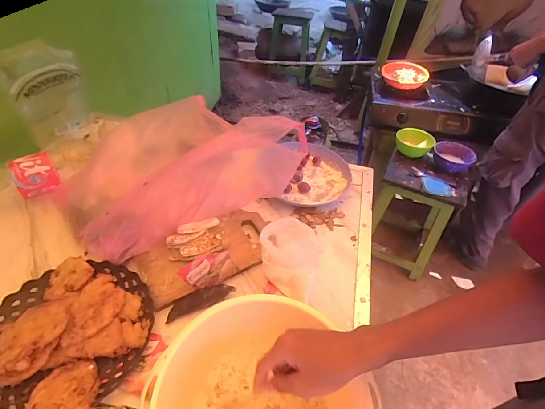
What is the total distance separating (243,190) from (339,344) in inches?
13.93

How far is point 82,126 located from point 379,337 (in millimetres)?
732

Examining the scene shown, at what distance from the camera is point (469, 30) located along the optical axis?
1912 mm

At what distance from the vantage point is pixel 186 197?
59.0cm

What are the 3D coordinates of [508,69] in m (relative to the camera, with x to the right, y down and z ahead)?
(1.054, -0.603, 1.406)

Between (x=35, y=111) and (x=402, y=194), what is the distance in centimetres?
121.7

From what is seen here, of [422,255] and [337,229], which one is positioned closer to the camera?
[337,229]

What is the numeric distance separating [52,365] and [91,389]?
0.073 metres

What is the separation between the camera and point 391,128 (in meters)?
1.426

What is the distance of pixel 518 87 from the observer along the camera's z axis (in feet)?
4.804

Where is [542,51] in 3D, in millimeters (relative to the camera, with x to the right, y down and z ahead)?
(918, -520, 1070)

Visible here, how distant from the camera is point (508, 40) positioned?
1.848m

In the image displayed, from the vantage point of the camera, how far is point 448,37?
1911 mm

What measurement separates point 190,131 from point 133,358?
41.5cm

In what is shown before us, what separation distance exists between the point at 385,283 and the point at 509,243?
857 millimetres

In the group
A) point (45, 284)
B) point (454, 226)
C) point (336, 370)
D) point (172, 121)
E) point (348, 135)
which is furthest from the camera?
point (348, 135)

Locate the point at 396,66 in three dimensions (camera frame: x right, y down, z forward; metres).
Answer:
(0.617, -0.688, 1.562)

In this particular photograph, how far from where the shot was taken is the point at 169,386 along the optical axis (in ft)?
1.380

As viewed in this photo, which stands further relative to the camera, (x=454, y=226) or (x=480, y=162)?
(x=454, y=226)

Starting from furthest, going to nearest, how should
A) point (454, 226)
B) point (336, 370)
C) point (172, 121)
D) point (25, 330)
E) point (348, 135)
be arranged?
point (348, 135) → point (454, 226) → point (172, 121) → point (25, 330) → point (336, 370)

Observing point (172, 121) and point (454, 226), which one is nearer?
point (172, 121)

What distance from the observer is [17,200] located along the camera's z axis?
636 millimetres

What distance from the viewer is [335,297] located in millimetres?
556
